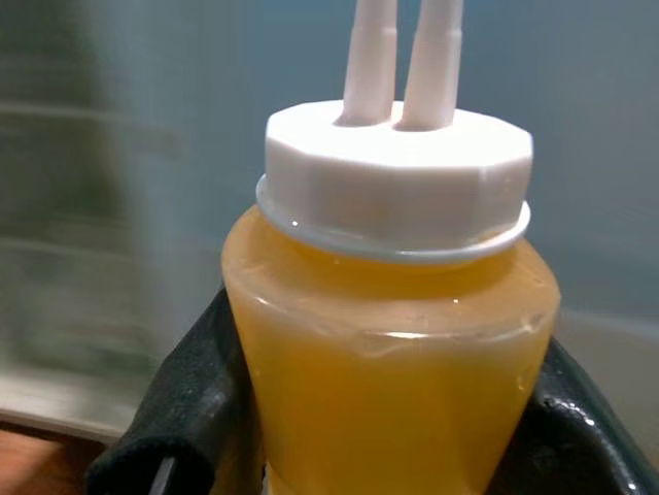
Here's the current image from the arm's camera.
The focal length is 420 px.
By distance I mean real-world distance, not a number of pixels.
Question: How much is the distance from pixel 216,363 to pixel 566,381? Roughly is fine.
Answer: 52 mm.

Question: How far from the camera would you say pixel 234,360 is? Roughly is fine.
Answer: 63 mm.

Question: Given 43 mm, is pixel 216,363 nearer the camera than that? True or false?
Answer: False.

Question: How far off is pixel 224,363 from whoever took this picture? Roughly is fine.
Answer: 62 mm.

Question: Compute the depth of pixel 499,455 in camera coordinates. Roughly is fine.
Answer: 62 mm.

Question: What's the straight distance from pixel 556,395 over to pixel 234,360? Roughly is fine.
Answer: 47 mm.

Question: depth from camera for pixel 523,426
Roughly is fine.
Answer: 61 mm.

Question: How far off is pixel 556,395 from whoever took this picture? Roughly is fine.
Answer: 58 mm.

